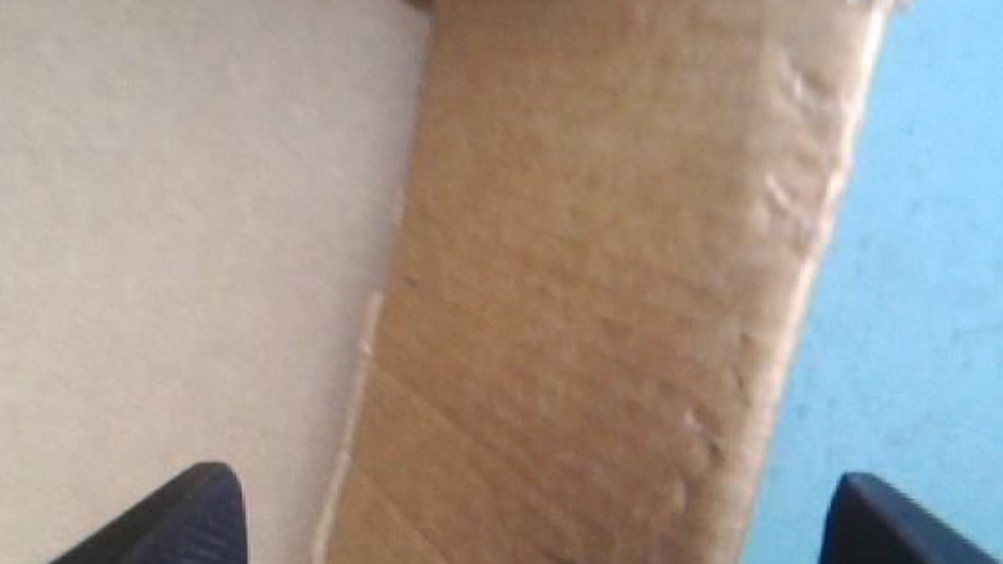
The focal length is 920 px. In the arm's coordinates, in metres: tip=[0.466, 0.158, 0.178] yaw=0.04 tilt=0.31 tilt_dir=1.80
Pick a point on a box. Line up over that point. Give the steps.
Box: at (653, 53)
Going straight down, the gripper lands at: (536, 516)
Offset right in the image ≈ 0.015 m
Offset up in the image ≈ 0.063 m
Image right, in the arm's axes = (cos(yaw), sin(yaw)) = (cos(0.04), sin(0.04)) = (0.999, 0.040)
Image up, in the arm's axes = (-sin(yaw), cos(yaw)) = (-0.040, 0.999)
Move = offset right × image right + offset up × image up = 0.015 × (0.999, 0.040) + 0.063 × (-0.040, 0.999) = (0.012, 0.064) m
New position = tip + move = (0.466, 0.158) + (0.012, 0.064) = (0.478, 0.222) m
Distance to move = √(0.012² + 0.064²) = 0.065 m
Lined up already (within 0.02 m)? 0.065 ≥ 0.02, so no
